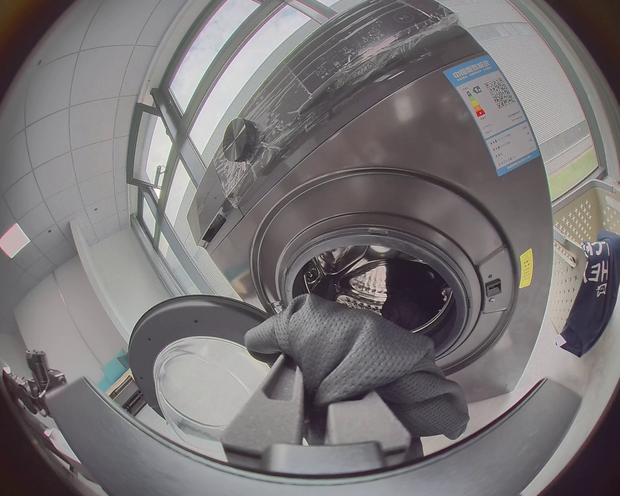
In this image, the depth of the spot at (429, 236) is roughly 6.4 inches.
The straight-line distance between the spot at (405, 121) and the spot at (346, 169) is 3.0 inches.
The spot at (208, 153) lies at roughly 47.8 inches from the camera.
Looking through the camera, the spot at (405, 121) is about 4.6 inches away.
